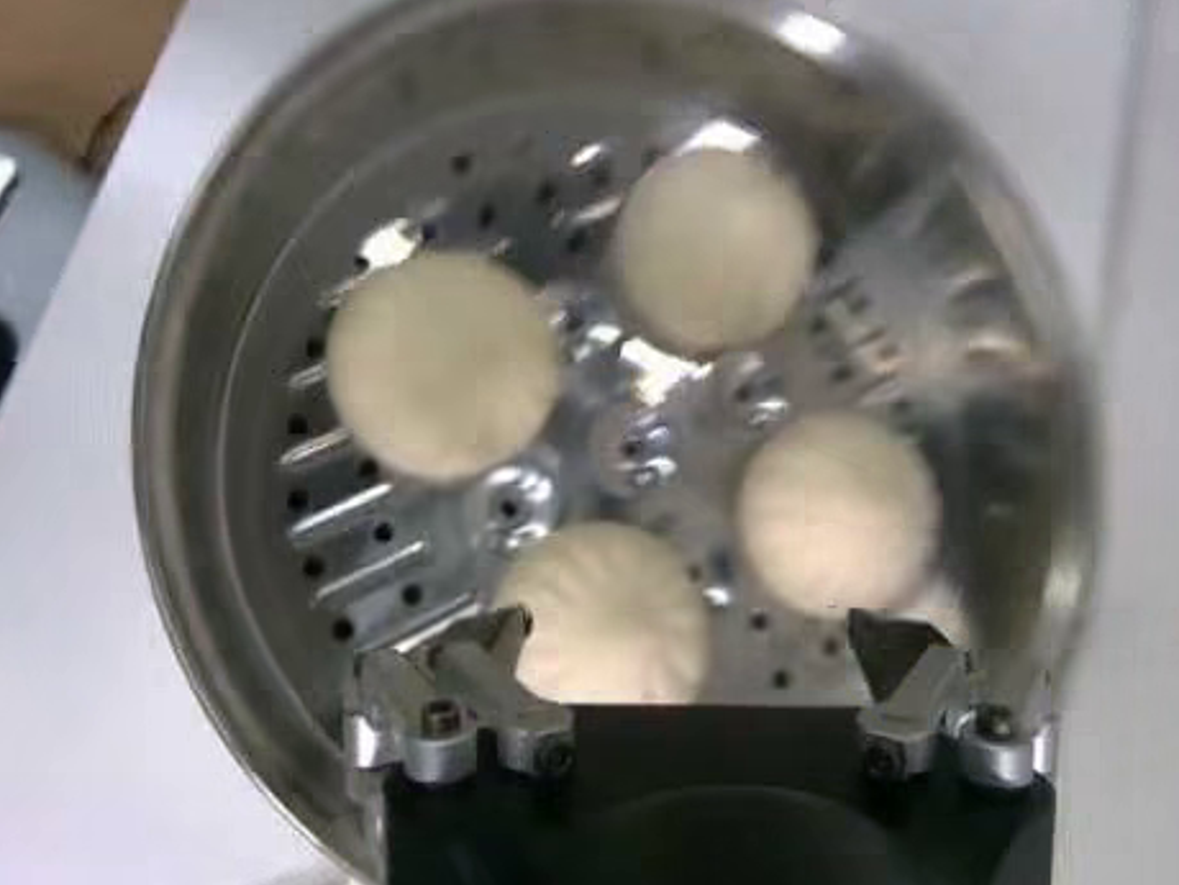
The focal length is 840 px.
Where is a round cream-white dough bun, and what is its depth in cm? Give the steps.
Pixel: (444, 360)
Endpoints: (334, 406), (550, 325)
Size in the image = √((550 - 334)² + (406 - 325)²) = 231 px
Actual size ≈ 7.4 cm
Depth = focal length · actual size / size in the image = 840 · 7.4 / 231 = 26.9 cm
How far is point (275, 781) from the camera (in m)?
0.200
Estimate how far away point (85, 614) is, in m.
0.382
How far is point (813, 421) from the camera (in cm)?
30.2
